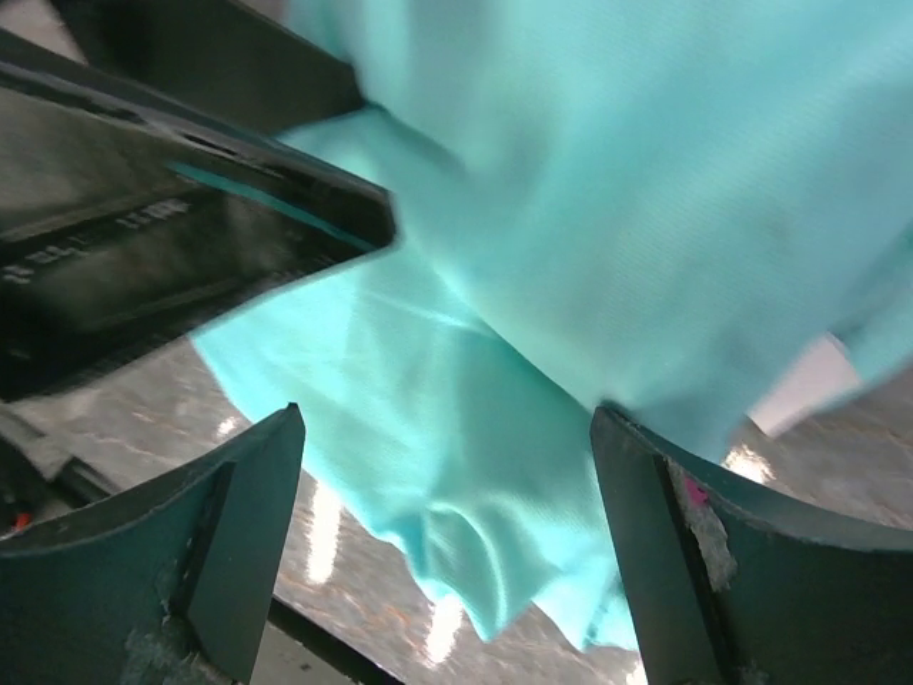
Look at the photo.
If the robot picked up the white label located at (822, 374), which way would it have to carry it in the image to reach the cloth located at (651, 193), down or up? Up
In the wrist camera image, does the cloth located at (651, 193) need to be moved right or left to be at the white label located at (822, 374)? Right
